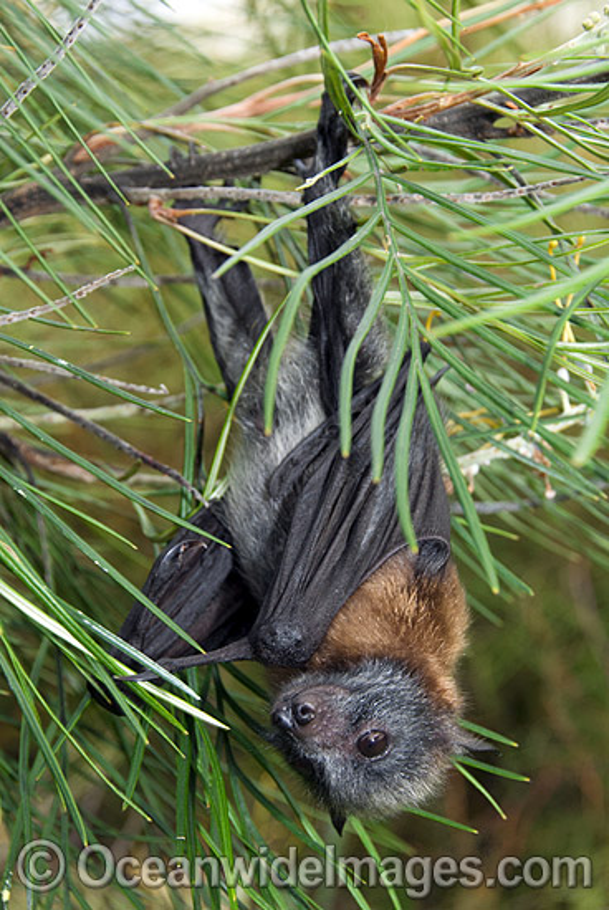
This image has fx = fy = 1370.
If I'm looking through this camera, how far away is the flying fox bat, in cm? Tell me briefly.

The depth at the flying fox bat is 58.9 cm.

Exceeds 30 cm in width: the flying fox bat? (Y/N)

N

